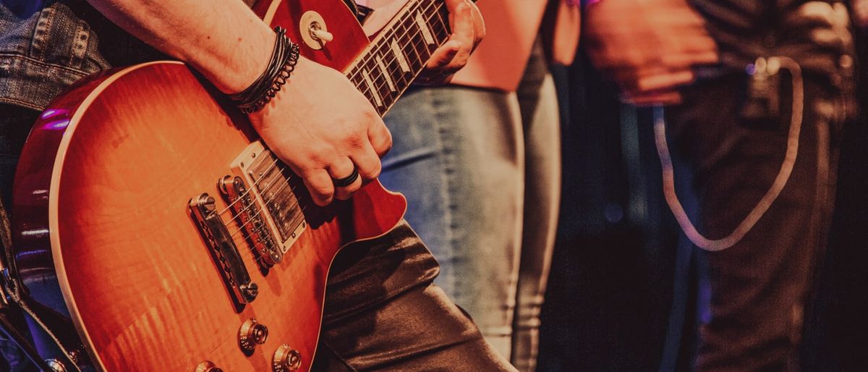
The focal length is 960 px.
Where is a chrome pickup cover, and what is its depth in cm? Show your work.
Position in the image: (273, 192)
Edge pixels: (249, 145), (296, 239)
Apparent size = sqrt((296 - 249)^2 + (239 - 145)^2) = 105 px
True size ≈ 8.5 cm
Distance from the camera = focal length * true size / apparent size = 960 * 8.5 / 105 = 77.7 cm
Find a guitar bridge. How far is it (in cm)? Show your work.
Position in the image: (224, 250)
Edge pixels: (197, 197), (248, 302)
Apparent size = sqrt((248 - 197)^2 + (302 - 197)^2) = 117 px
True size ≈ 8.7 cm
Distance from the camera = focal length * true size / apparent size = 960 * 8.7 / 117 = 71.4 cm
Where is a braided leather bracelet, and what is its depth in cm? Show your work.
Position in the image: (269, 76)
Edge pixels: (244, 112), (292, 43)
Apparent size = sqrt((292 - 244)^2 + (112 - 43)^2) = 84 px
True size ≈ 6.7 cm
Distance from the camera = focal length * true size / apparent size = 960 * 6.7 / 84 = 76.6 cm
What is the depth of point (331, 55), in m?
0.867
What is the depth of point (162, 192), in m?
0.686
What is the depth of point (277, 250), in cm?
77.0
